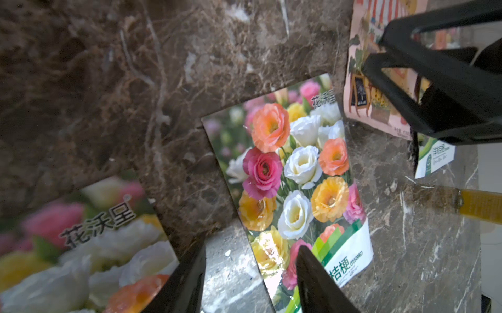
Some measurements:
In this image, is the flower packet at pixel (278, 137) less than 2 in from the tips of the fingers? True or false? false
